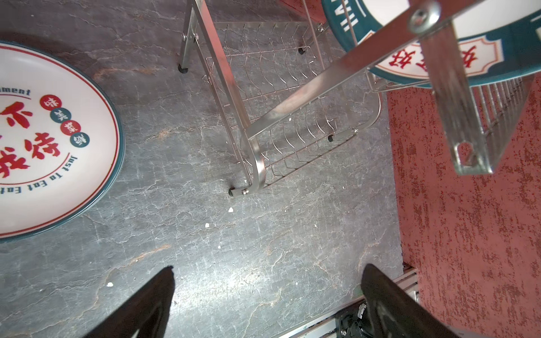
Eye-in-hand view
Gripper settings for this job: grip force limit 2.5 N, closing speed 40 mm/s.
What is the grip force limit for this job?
2.5 N
the spot at (173, 136) further from lens than the spot at (292, 244)
True or false?
false
Length of the straight line joining the grey tabletop at (264, 233) and the spot at (136, 64)? (in inches)
14.1
How far off is the grey tabletop at (264, 233) from whoever took this picture? (in inches)
15.3
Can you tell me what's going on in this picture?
A gripper's dark fingers point down at a grey marbled surface with a metal wire rack holding a plate, another plate with red Chinese characters lying to the left, and a reddish area on the right.
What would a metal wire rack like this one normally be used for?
It is normally used to hold dishes such as plates while they dry or are stored.
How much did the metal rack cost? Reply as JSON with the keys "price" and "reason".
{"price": null, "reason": "The photo doesn't show what the rack cost."}
